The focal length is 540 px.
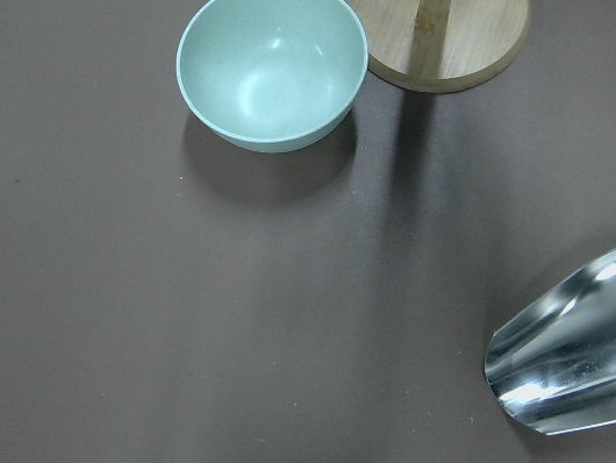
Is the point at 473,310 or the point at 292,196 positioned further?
the point at 292,196

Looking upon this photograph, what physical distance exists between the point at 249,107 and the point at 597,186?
26.7 cm

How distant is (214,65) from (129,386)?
245 millimetres

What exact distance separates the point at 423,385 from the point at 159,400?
0.179m

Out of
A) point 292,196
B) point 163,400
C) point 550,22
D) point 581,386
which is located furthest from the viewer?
point 550,22

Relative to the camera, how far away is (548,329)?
1.111 ft

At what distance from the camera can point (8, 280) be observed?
40.1cm

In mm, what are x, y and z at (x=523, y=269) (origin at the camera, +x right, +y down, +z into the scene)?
(151, 26, 373)

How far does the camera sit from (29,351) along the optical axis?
15.05 inches

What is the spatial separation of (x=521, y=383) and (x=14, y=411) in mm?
341

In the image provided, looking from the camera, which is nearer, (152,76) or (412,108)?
(412,108)

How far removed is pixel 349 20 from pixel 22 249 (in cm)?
29.7

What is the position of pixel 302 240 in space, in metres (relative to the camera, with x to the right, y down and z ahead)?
(-0.004, 0.006, 0.393)

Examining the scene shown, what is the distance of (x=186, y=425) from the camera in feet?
1.173

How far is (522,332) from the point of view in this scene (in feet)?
1.122

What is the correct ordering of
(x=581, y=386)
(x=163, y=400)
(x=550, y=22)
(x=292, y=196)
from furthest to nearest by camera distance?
(x=550, y=22)
(x=292, y=196)
(x=163, y=400)
(x=581, y=386)

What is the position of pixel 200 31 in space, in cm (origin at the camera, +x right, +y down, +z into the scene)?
(-8.0, -14.9, 40.7)

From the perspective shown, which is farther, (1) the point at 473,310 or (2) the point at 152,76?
(2) the point at 152,76

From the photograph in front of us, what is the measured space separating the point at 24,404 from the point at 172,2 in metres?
0.342

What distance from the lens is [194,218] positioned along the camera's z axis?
40.6 centimetres

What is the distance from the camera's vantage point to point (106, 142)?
1.420 feet

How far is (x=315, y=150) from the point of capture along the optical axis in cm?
41.6

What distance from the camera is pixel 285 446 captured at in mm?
348
